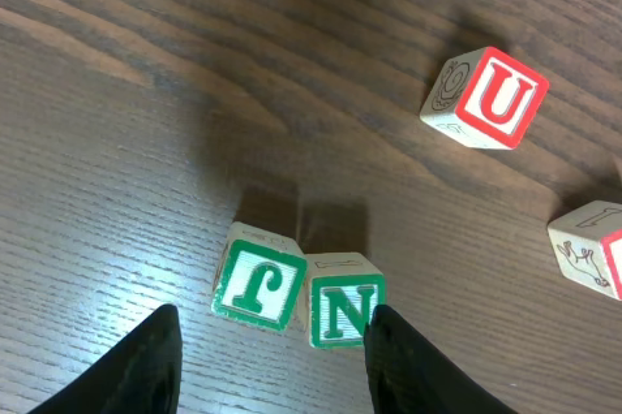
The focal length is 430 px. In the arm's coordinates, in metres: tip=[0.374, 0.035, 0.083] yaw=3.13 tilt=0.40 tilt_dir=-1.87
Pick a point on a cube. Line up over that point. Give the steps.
Cube: at (260, 276)
Where the gripper would land: (246, 259)
Gap right in the picture ≈ 0.005 m
Gap up in the picture ≈ -0.007 m
Picture right, in the arm's axes = (cos(yaw), sin(yaw)) = (cos(3.13), sin(3.13)) = (-1.000, 0.012)
Picture up, in the arm's axes = (-sin(yaw), cos(yaw)) = (-0.012, -1.000)
Move = gap right × picture right + gap up × picture up = 0.005 × (-1.000, 0.012) + (-0.007) × (-0.012, -1.000) = (-0.005, 0.007) m
New position = tip + move = (0.374, 0.035) + (-0.005, 0.007) = (0.369, 0.042) m
Distance to move = √((-0.005)² + 0.007²) = 0.009 m
Already lined up (within 0.02 m)? 0.009 < 0.02, so yes
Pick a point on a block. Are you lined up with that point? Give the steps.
Block: at (483, 102)
Where the gripper would land: (246, 259)
Gap right in the picture ≈ 0.089 m
Gap up in the picture ≈ 0.059 m
Picture right, in the arm's axes = (cos(yaw), sin(yaw)) = (cos(3.13), sin(3.13)) = (-1.000, 0.012)
Picture up, in the arm's axes = (-sin(yaw), cos(yaw)) = (-0.012, -1.000)
Move = gap right × picture right + gap up × picture up = 0.089 × (-1.000, 0.012) + 0.059 × (-0.012, -1.000) = (-0.090, -0.058) m
New position = tip + move = (0.374, 0.035) + (-0.090, -0.058) = (0.284, -0.023) m
Distance to move = √((-0.090)² + (-0.058)²) = 0.107 m
Lined up (within 0.02 m)? 0.107 ≥ 0.02, so no
